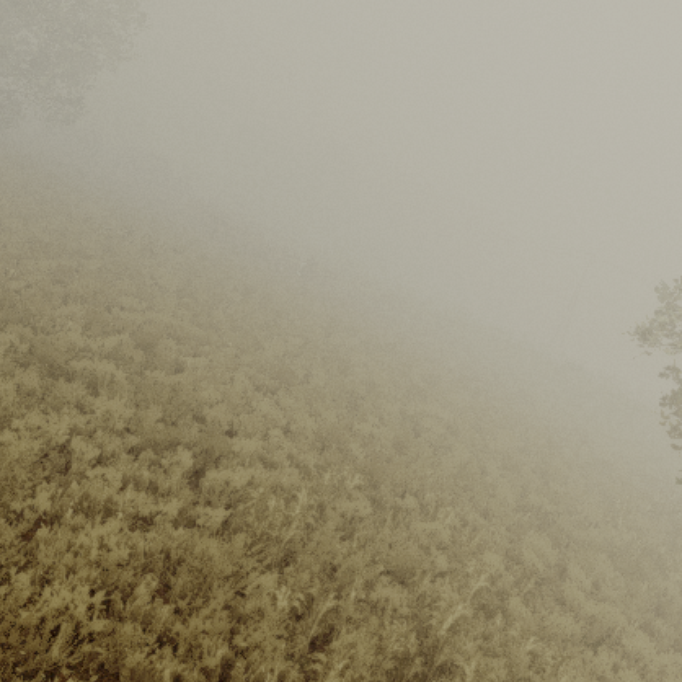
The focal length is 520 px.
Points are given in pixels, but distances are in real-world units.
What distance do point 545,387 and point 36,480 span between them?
2836cm

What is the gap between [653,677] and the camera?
311 inches

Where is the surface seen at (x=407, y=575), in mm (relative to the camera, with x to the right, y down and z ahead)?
(1033, 3438, 8197)

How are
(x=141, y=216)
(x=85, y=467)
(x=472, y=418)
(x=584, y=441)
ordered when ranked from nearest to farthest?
(x=85, y=467)
(x=472, y=418)
(x=584, y=441)
(x=141, y=216)

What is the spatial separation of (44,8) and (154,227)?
37.8ft

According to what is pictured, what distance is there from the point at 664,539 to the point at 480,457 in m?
5.03

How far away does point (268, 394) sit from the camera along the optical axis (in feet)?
43.0

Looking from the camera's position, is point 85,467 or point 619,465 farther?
point 619,465

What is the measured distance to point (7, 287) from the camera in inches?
503

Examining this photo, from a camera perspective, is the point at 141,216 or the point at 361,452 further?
the point at 141,216

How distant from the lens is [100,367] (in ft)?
32.4

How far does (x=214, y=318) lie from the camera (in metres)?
16.8

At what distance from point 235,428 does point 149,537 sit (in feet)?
11.3

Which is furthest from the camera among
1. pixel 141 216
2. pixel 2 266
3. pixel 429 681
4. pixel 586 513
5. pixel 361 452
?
pixel 141 216

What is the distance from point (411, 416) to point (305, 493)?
7.10m

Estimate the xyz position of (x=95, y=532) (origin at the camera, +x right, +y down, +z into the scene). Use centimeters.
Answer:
(-255, 197, 601)

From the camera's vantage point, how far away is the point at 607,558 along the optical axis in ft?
36.6

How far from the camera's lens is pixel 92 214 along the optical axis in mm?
25569

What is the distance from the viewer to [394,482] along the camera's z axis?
1047 cm

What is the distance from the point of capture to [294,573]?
656cm

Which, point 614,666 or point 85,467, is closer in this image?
point 85,467

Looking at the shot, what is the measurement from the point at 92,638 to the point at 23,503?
5.79 feet
